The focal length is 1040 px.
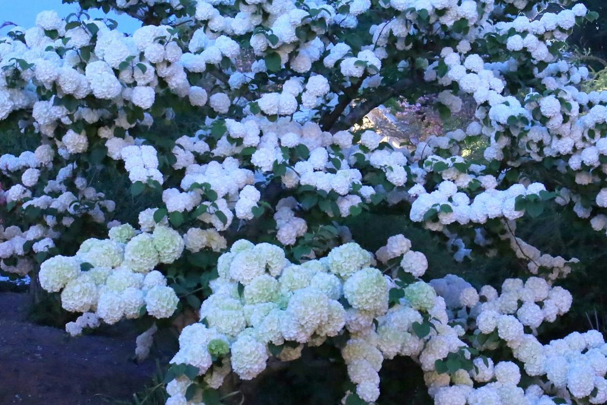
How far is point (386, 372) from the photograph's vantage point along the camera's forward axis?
14.0ft

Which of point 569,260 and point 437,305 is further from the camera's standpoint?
point 569,260

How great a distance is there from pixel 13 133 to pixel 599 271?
4.54 m

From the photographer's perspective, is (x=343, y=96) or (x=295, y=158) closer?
(x=295, y=158)

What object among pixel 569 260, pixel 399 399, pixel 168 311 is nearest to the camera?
pixel 168 311

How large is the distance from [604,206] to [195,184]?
1921 mm

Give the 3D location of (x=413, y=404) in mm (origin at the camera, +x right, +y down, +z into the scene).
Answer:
(447, 820, 4233)

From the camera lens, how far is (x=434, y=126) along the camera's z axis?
35.4 feet

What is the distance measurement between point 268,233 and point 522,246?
1209 mm

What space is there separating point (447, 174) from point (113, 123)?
4.45ft

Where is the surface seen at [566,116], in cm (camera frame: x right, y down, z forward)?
(111, -36, 442)

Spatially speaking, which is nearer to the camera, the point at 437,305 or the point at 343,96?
the point at 437,305

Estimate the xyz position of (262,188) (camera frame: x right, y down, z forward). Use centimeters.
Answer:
(-17, -6, 442)

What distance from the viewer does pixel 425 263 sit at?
412 centimetres

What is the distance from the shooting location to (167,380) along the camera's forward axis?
14.2ft

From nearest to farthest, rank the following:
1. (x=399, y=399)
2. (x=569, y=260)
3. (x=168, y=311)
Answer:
1. (x=168, y=311)
2. (x=399, y=399)
3. (x=569, y=260)

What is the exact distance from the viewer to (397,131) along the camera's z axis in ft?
37.4

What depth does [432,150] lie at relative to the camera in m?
4.92

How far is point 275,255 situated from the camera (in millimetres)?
3538

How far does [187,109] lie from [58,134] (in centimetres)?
53

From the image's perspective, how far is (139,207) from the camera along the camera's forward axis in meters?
7.08

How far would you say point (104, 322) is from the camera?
16.5 feet

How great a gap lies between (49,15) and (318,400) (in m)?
2.09
